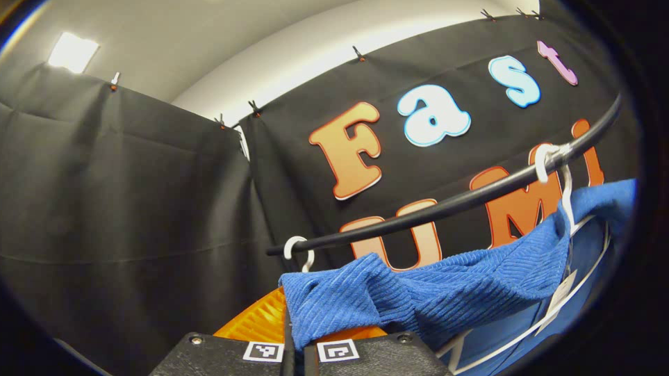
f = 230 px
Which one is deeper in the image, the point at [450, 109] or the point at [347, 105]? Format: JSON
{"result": "point at [347, 105]"}

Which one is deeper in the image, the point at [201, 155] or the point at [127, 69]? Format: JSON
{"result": "point at [127, 69]"}

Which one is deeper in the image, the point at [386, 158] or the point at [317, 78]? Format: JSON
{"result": "point at [317, 78]"}

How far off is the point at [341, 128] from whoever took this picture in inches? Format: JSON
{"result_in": 30.5}

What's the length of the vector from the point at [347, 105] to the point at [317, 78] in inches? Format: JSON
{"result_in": 8.8}

